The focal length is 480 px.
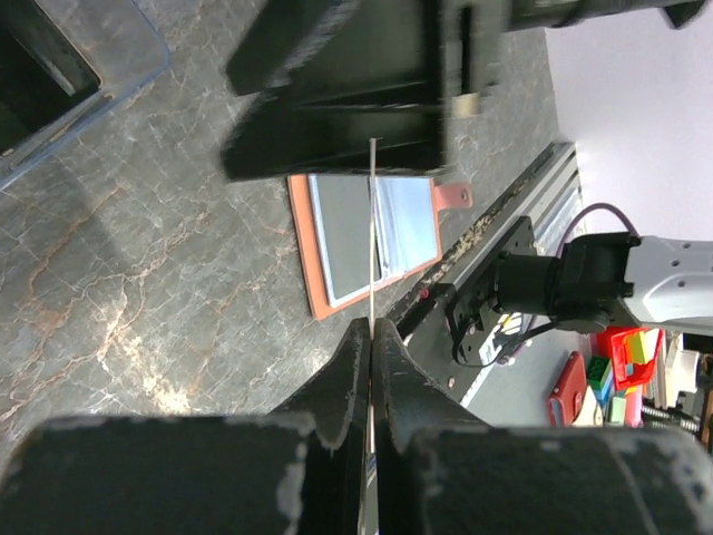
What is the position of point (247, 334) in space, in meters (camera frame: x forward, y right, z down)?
(0.294, -0.065, 0.041)

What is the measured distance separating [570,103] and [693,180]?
0.194m

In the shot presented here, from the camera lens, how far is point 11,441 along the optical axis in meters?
0.208

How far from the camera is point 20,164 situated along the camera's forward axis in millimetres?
205

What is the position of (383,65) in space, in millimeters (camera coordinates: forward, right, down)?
(151, 9, -64)

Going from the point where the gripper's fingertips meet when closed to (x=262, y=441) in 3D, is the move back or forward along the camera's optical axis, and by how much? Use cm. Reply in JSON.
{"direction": "back", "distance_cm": 11.6}

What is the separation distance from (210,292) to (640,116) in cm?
61.4

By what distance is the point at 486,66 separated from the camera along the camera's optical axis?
158mm

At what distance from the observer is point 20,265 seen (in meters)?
0.207

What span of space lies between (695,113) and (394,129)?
0.605 m

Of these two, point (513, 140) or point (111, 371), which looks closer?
point (111, 371)

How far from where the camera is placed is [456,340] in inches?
18.18

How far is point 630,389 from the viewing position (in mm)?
842

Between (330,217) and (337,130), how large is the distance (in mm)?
168

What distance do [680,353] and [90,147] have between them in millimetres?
1489

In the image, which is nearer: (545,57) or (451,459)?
(451,459)

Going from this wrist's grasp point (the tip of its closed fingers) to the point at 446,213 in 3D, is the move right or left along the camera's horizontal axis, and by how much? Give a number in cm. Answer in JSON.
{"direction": "right", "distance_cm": 8.0}

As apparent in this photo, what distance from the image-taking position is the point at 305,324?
327 millimetres

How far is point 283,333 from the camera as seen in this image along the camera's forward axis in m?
0.313

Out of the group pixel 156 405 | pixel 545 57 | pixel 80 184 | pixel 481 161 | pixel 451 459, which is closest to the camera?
pixel 451 459

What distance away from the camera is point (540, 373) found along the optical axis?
642 millimetres

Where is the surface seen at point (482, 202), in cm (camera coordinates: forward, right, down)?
(50.3, 13.3, -6.9)

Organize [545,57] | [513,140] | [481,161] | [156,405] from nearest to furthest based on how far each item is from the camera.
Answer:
[156,405], [481,161], [513,140], [545,57]

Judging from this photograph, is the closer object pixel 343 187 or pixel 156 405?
pixel 156 405

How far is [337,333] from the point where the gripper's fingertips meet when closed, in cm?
20.4

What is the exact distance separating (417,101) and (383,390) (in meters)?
0.101

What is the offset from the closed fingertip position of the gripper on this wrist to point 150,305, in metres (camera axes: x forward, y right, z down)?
(0.100, -0.109, 0.000)
